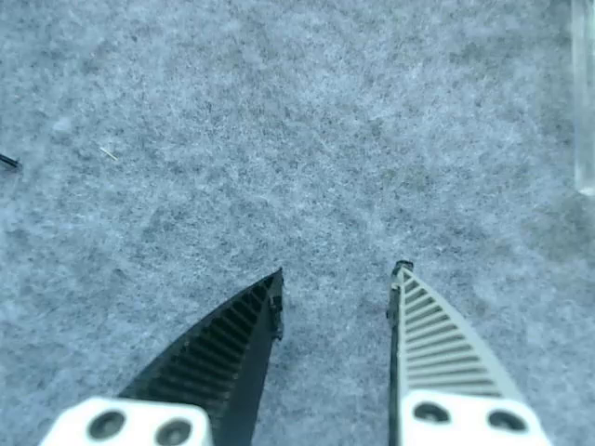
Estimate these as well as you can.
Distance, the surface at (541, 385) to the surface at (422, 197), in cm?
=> Around 7 centimeters.
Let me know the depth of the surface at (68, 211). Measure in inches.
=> Somewhere near 5 inches.
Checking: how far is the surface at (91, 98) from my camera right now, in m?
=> It's roughly 0.13 meters from the lens.
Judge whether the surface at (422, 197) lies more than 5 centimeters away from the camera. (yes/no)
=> Yes.
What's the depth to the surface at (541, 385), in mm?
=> The depth is 128 millimeters.
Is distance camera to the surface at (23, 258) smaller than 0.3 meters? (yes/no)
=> Yes.
